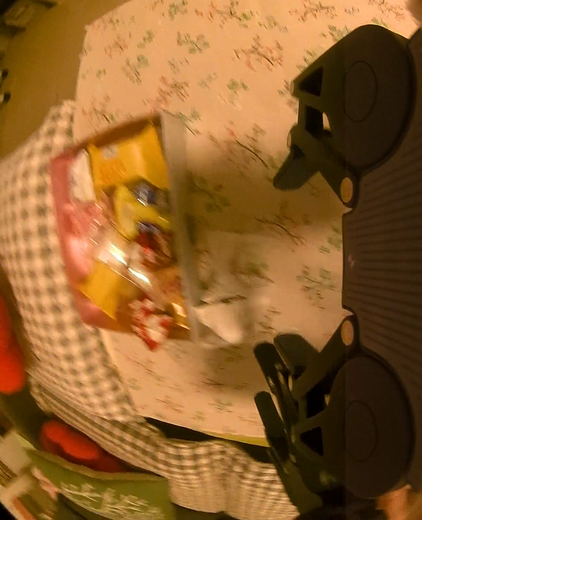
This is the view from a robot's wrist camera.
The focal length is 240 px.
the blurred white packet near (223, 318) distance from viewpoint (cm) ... 25.1
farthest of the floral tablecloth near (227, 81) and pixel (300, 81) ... floral tablecloth near (227, 81)
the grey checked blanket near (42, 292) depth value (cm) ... 30.1
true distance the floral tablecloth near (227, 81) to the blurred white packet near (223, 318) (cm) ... 26.0
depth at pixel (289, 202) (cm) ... 23.0
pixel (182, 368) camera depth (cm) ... 34.0
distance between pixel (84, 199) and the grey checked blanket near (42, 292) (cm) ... 17.2
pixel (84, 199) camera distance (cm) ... 26.0
